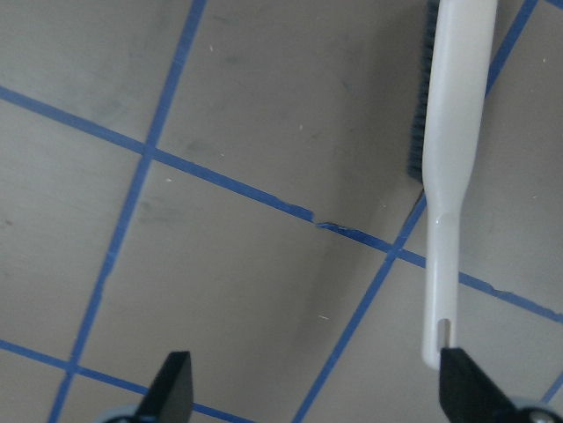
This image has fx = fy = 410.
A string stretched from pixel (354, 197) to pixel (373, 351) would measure 16.5 centimetres.
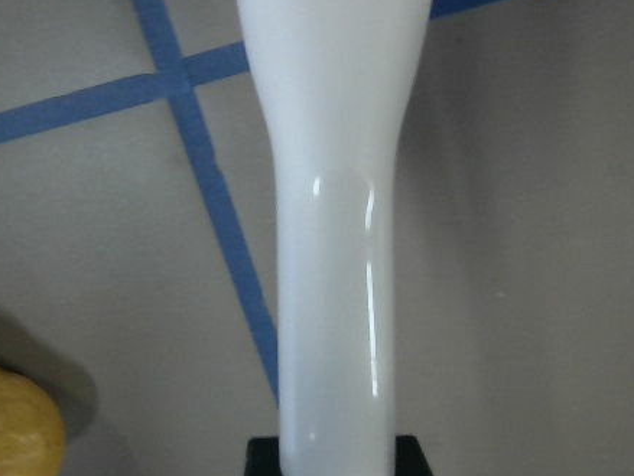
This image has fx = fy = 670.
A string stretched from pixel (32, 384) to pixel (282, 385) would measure 16.7 centimetres.
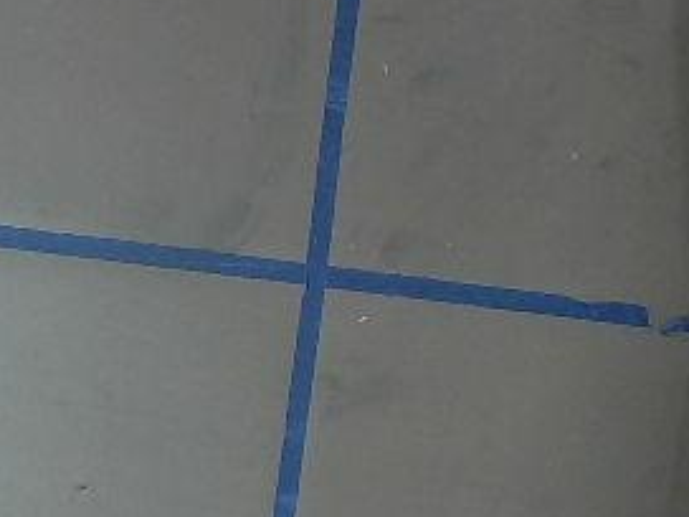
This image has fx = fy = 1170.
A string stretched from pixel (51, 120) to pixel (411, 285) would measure 18.0 centimetres.
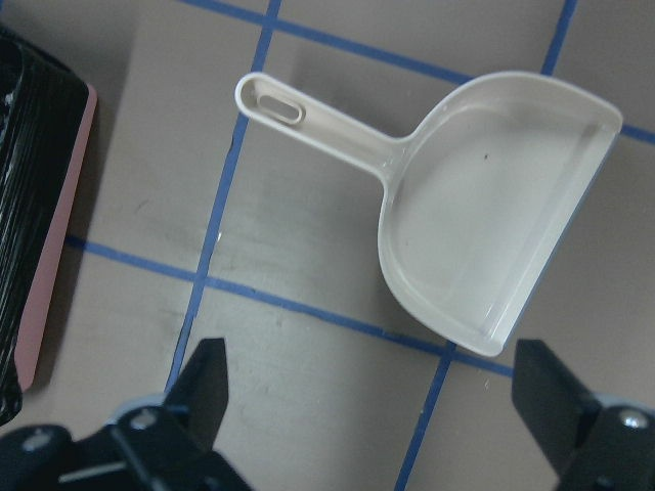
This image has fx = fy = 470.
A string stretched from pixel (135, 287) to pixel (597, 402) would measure 40.1 centimetres.
